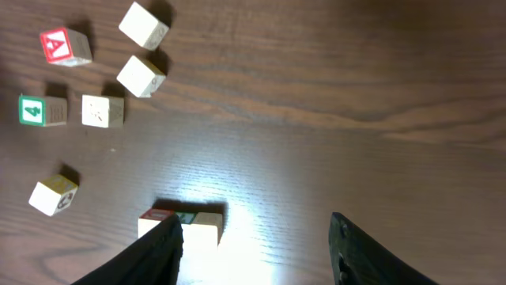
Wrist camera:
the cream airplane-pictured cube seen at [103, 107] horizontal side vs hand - Left
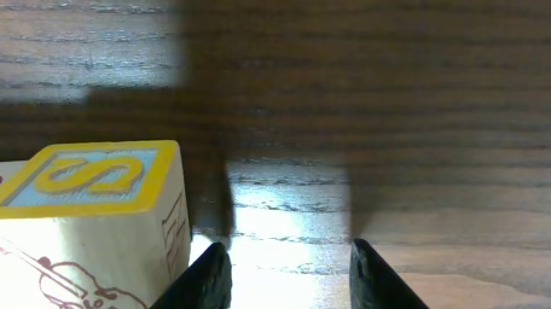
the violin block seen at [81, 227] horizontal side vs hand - Left
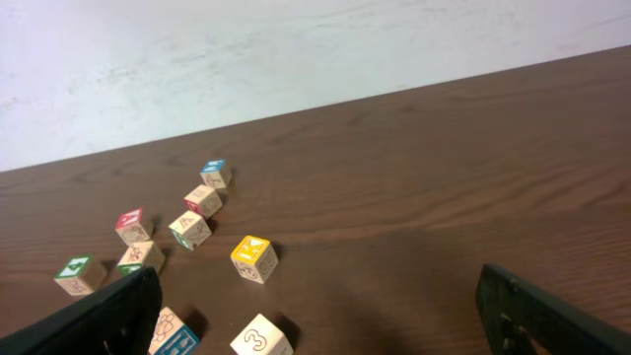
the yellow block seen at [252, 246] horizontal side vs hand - Left
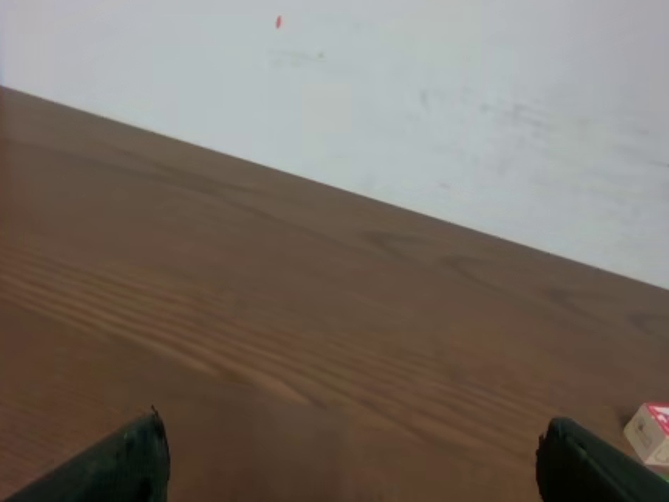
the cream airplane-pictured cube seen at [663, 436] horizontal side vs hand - Right
